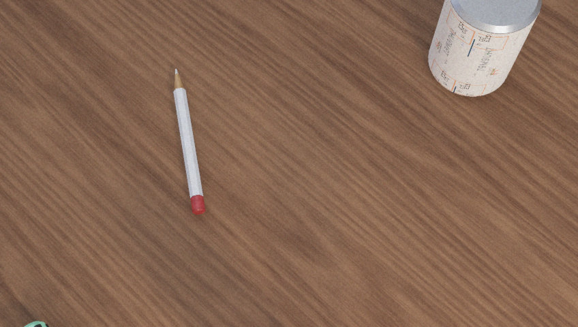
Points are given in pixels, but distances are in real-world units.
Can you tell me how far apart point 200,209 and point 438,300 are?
20.8 cm

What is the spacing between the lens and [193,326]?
0.64 meters

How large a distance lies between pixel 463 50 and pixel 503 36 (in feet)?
0.13

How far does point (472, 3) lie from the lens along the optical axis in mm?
631

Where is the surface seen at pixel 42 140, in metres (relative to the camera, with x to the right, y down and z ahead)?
(-0.216, -0.020, 0.701)

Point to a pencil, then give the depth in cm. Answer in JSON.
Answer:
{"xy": [188, 147], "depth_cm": 68.8}

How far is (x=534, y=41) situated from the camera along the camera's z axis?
74.7 cm

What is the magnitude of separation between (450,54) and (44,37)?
372 mm

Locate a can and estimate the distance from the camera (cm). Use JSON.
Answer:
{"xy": [479, 43], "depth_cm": 64.1}

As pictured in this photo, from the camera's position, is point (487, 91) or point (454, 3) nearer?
point (454, 3)

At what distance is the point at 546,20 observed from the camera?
75.6 centimetres

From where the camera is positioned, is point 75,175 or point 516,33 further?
point 75,175

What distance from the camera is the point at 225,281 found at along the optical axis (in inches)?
25.58

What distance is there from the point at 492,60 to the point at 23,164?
0.41m

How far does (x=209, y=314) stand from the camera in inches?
25.15

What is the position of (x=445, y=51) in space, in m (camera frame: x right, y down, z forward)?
(0.133, -0.096, 0.681)

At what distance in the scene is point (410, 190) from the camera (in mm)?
684

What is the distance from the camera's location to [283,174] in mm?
689

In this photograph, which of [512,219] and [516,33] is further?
[512,219]
